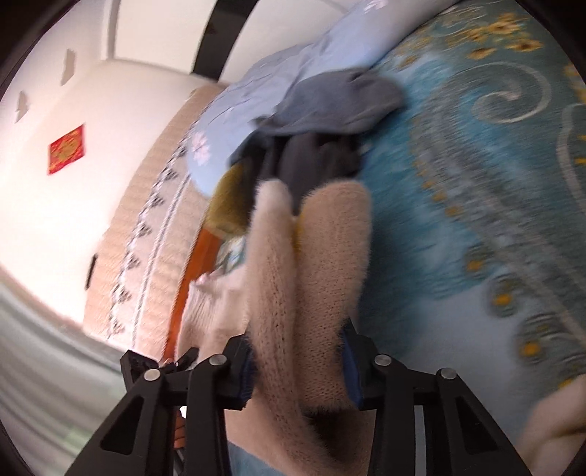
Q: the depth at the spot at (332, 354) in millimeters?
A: 93 mm.
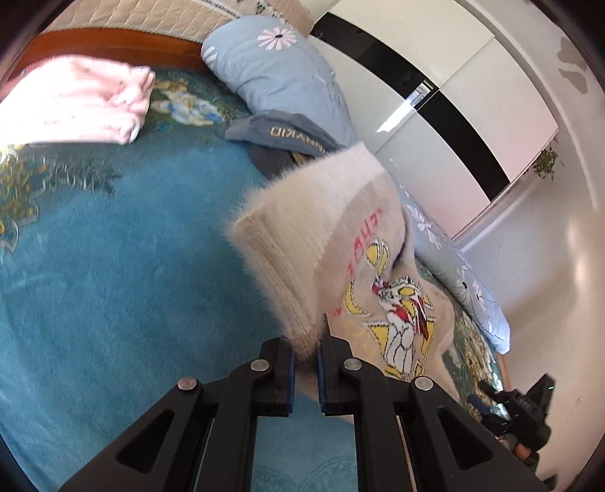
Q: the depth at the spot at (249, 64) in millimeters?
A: 553 mm.
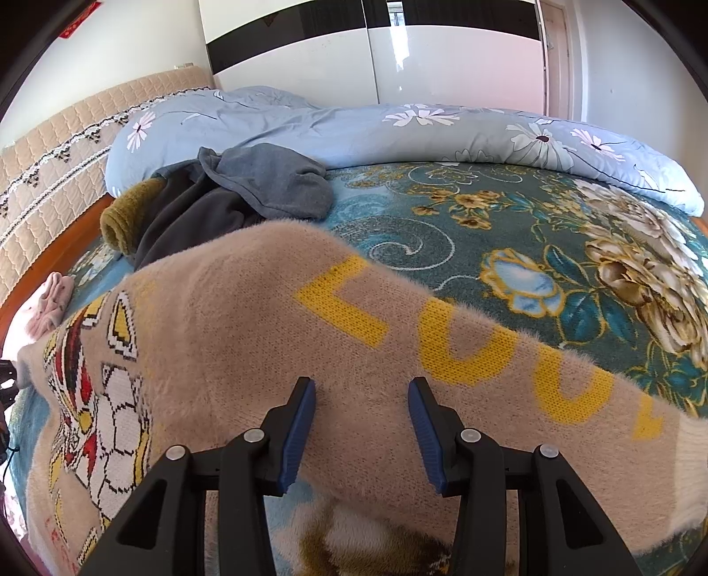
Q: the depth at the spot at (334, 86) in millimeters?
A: 1172 mm.
